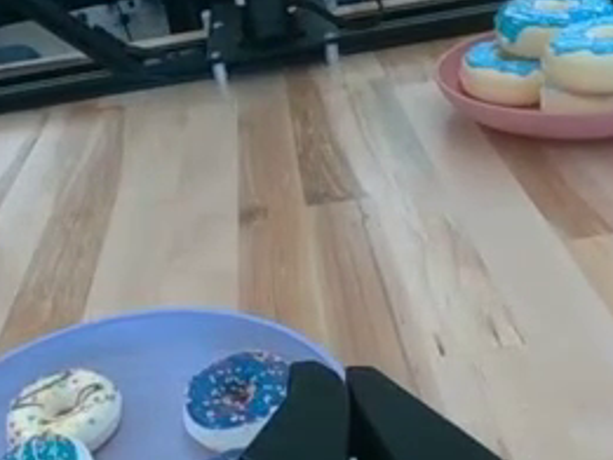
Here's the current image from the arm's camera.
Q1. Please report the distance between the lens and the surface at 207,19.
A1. 76.5 cm

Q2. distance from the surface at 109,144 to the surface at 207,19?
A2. 21.3 cm

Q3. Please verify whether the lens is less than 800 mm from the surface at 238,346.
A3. yep

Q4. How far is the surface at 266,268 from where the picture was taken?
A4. 42.6 cm

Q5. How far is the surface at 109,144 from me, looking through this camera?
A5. 61.6 cm

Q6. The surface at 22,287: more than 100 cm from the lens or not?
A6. nope

